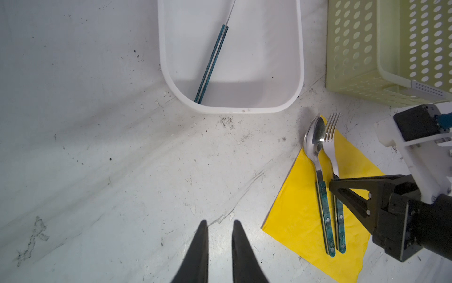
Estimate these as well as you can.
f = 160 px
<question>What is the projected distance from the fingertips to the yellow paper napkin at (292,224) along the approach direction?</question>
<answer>Around 10.3 cm.</answer>
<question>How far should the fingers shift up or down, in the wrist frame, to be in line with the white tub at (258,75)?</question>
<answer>6.0 cm up.</answer>
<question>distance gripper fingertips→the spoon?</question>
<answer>Around 21.4 cm.</answer>
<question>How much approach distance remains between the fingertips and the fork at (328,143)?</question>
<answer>Around 17.5 cm.</answer>
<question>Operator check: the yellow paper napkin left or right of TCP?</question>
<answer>Right.</answer>
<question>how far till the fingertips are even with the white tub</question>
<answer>Around 20.0 cm.</answer>
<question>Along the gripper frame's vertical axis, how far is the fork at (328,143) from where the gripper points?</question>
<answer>3.9 cm down.</answer>
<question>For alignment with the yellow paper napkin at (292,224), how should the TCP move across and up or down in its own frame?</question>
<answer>11.3 cm right, 13.4 cm down.</answer>
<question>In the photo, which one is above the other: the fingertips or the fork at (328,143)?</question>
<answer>The fork at (328,143).</answer>
